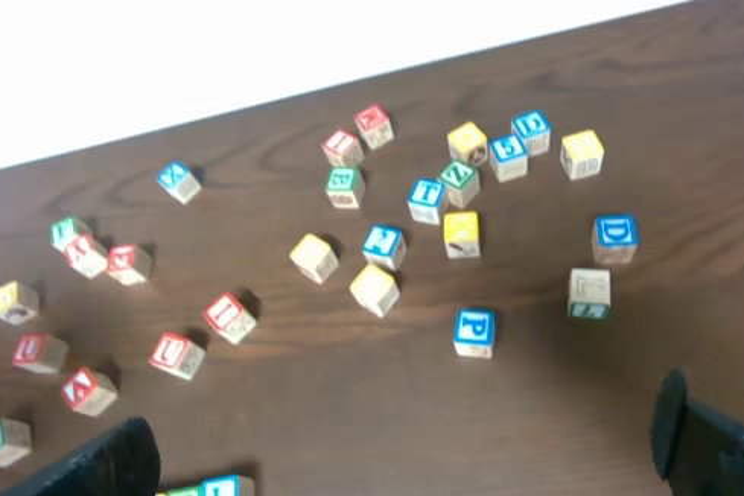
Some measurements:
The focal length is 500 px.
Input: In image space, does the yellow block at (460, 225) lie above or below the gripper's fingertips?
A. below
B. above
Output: B.
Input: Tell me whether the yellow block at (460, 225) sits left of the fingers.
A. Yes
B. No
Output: B.
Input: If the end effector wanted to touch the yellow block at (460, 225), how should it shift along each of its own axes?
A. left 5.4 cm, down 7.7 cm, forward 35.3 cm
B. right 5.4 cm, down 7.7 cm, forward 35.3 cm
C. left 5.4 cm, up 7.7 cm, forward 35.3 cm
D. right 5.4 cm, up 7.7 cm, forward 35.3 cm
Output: B.
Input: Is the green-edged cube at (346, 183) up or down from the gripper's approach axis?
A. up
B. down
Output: B.
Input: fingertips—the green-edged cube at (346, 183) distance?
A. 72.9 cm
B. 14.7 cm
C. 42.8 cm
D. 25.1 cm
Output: C.
